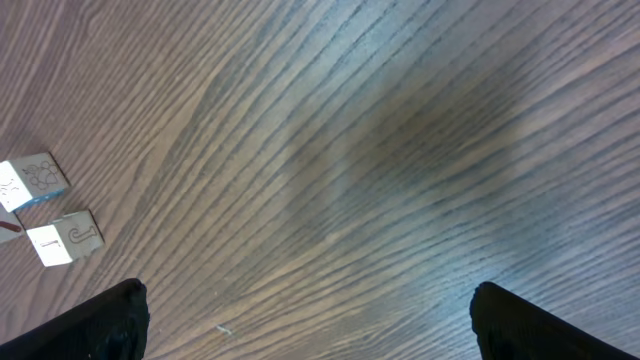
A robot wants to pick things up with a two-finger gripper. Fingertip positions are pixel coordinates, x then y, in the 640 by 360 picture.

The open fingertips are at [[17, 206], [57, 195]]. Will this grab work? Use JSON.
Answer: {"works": false, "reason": "misses"}

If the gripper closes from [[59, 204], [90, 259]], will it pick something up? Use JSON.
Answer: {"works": true}

